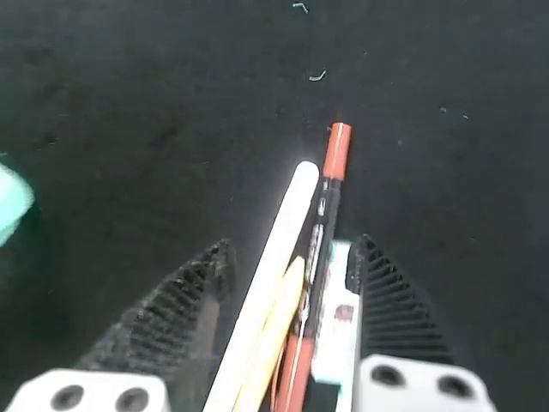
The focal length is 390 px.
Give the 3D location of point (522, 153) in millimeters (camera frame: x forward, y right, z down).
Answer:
(196, 127, -23)

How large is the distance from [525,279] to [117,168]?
208 millimetres

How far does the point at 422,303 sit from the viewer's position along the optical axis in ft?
0.332

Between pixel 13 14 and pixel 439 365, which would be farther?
pixel 13 14

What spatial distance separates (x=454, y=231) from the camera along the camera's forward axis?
0.194m

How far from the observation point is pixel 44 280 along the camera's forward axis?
18.4 cm

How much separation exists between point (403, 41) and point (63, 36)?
163 millimetres

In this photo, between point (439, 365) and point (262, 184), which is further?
point (262, 184)

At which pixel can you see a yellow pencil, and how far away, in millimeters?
[274,330], 178 millimeters

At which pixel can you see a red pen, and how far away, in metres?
[334, 158], 0.185 metres

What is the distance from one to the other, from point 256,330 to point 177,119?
106 mm

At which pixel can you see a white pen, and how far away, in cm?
(280, 232), 18.2 cm

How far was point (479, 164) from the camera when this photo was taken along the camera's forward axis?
0.640 feet

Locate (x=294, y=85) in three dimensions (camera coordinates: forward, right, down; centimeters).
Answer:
(19.0, 1.2, -5.6)

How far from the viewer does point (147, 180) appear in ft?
0.609

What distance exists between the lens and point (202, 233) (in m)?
0.187

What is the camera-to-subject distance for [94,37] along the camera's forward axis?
0.606ft

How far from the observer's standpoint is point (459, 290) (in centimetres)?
19.4

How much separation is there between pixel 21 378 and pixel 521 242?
0.826ft
